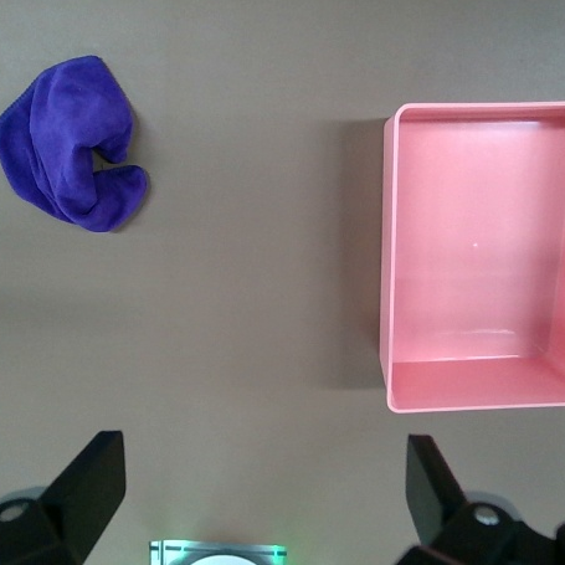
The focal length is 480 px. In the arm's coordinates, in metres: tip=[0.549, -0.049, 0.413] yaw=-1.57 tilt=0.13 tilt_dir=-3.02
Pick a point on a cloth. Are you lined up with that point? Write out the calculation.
Cloth: pixel (70, 142)
Where the gripper would land: (283, 232)
Error right in the picture ~ -0.203 m
Error up in the picture ~ 0.106 m
Picture right, in the arm's axes = (cos(yaw), sin(yaw)) = (cos(-1.57), sin(-1.57)) = (0.001, -1.000)
Picture up, in the arm's axes = (-sin(yaw), cos(yaw)) = (1.000, 0.001)
Move = error right * picture right + error up * picture up = -0.203 * (0.001, -1.000) + 0.106 * (1.000, 0.001) = (0.106, 0.203) m
Goal = tip + move = (0.549, -0.049) + (0.106, 0.203) = (0.655, 0.154) m
Length of the move = sqrt(0.106**2 + 0.203**2) = 0.229 m
Lined up (within 0.02 m)? 0.229 >= 0.02, so no
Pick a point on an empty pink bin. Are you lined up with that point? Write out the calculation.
Empty pink bin: pixel (388, 256)
Where the gripper would land: (283, 232)
Error right in the picture ~ 0.111 m
Error up in the picture ~ -0.016 m
Picture right, in the arm's axes = (cos(yaw), sin(yaw)) = (cos(-1.57), sin(-1.57)) = (0.001, -1.000)
Picture up, in the arm's axes = (-sin(yaw), cos(yaw)) = (1.000, 0.001)
Move = error right * picture right + error up * picture up = 0.111 * (0.001, -1.000) + (-0.016) * (1.000, 0.001) = (-0.016, -0.111) m
Goal = tip + move = (0.549, -0.049) + (-0.016, -0.111) = (0.533, -0.160) m
Length of the move = sqrt((-0.016)**2 + (-0.111)**2) = 0.112 m
Lined up (within 0.02 m)? 0.112 >= 0.02, so no
